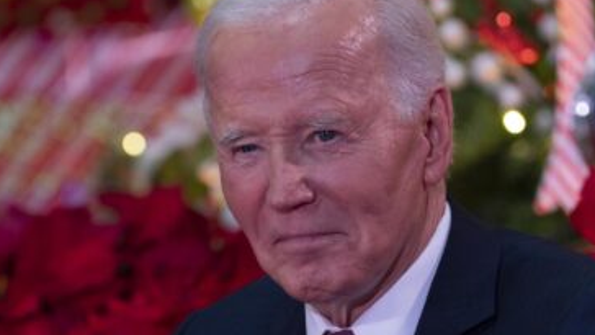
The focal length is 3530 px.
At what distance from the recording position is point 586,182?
3484mm

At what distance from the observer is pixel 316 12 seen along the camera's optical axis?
2985 millimetres

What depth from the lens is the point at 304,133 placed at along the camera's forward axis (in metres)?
3.00

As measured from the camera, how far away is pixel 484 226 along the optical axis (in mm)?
3231

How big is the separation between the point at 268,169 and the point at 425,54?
169 millimetres

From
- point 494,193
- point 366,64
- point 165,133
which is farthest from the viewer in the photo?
point 165,133

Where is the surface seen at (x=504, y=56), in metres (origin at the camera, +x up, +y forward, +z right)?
(0.20, 6.34, 0.37)

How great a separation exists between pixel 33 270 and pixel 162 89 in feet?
27.8

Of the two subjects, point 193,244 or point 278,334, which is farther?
point 193,244

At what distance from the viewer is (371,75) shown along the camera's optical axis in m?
2.99

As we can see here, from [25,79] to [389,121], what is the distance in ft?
34.3

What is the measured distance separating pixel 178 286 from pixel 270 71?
117 cm

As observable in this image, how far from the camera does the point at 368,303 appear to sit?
3152 mm

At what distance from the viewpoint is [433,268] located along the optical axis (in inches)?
125

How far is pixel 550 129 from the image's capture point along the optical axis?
6957 millimetres

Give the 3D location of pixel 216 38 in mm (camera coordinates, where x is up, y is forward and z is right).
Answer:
(111, 3041, -70)

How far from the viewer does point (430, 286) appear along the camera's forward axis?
3.11 metres

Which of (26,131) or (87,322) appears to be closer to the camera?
(87,322)

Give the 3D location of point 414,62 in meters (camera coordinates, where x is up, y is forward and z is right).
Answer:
(0.09, 3.04, 0.10)

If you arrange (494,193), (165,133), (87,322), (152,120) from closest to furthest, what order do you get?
(87,322), (494,193), (165,133), (152,120)

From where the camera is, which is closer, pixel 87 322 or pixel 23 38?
pixel 87 322

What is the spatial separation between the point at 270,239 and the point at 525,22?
4.39 m

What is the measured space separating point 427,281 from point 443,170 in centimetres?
10
